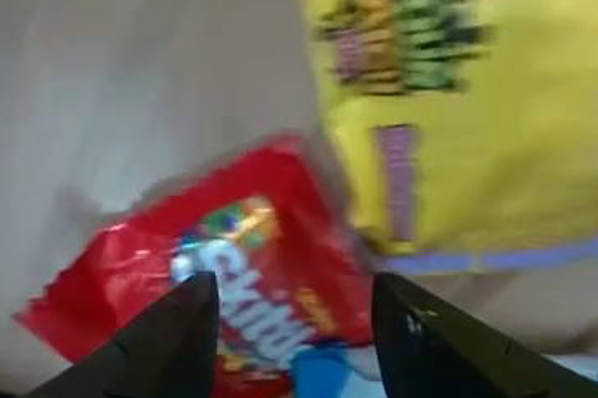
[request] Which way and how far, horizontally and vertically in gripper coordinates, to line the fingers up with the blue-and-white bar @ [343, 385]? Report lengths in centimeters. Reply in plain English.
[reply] The alignment correction needed for the blue-and-white bar @ [343, 385] in the gripper's frame is 1.4 centimeters to the right and 3.9 centimeters down.
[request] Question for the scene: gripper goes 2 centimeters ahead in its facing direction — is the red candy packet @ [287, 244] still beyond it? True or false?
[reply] false
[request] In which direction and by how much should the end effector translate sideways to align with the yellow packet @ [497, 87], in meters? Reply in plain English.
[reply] The lateral offset of the yellow packet @ [497, 87] from the gripper fingertips is 0.028 meters to the right.
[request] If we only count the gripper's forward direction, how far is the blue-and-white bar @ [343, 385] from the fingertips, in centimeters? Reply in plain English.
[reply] The along-axis distance from the fingertips to the blue-and-white bar @ [343, 385] works out to 2.2 centimeters.
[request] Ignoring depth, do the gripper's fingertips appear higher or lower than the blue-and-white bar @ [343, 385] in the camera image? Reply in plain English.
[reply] In the camera image, the gripper's fingertips appear higher than the blue-and-white bar @ [343, 385].
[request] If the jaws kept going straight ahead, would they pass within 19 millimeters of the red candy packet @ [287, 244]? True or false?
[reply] true
